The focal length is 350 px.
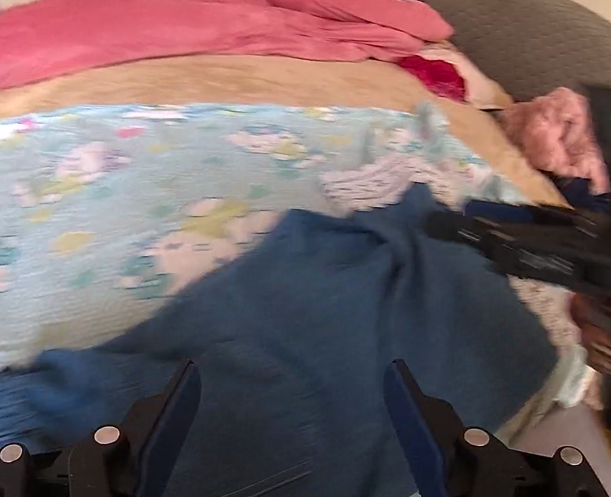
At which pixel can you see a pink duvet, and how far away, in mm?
(154, 27), 583 mm

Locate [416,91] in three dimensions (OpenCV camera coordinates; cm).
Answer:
(30.0, -42.7, 84.9)

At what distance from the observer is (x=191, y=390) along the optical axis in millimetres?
94

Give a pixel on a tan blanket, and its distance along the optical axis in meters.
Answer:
(188,81), 0.530 meters

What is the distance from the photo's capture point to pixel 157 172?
12.93 inches

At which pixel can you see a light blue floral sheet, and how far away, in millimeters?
(24, 237), 233 millimeters

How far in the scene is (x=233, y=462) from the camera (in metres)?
0.153

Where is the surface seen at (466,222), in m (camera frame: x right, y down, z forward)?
(0.095, -0.017, 0.192)

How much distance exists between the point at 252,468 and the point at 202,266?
0.153 meters

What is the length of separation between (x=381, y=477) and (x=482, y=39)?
151.9cm

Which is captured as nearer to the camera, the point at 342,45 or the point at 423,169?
the point at 423,169

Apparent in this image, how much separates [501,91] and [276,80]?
0.855 m

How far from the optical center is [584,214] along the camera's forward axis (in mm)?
187

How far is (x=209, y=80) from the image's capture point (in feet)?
1.802

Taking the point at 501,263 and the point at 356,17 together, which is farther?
the point at 356,17

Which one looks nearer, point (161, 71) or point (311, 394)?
point (311, 394)

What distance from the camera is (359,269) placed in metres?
0.275

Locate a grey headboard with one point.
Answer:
(545, 15)

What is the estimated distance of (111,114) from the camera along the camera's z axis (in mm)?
393

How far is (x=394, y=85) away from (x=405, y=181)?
1.750 feet

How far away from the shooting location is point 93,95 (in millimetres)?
436
